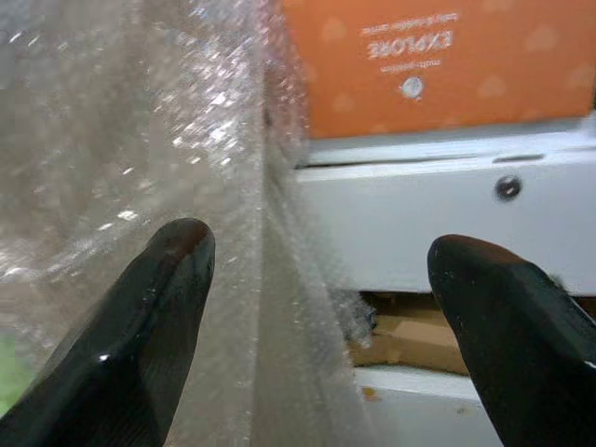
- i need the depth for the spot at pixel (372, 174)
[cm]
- About 35.2 cm from the camera.
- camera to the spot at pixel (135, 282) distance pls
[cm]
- The spot at pixel (135, 282) sits about 6.6 cm away.
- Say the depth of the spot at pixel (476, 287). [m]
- The spot at pixel (476, 287) sits about 0.080 m away.
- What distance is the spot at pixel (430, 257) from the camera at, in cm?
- The depth is 10.5 cm.
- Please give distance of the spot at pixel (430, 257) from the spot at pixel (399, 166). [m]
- Close to 0.260 m.
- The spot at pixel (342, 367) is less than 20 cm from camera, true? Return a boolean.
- False
